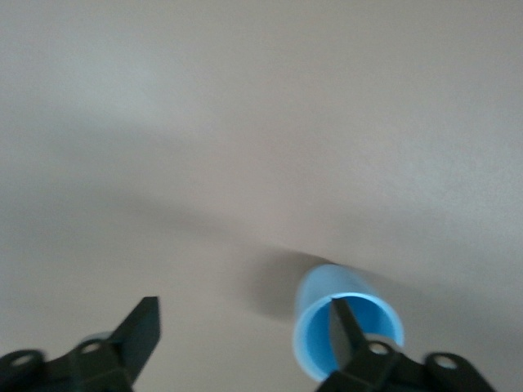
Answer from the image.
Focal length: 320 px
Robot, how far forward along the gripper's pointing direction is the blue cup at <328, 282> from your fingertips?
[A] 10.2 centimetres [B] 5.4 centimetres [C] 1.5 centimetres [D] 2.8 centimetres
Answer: [A]
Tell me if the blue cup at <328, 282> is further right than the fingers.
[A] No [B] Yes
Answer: [B]
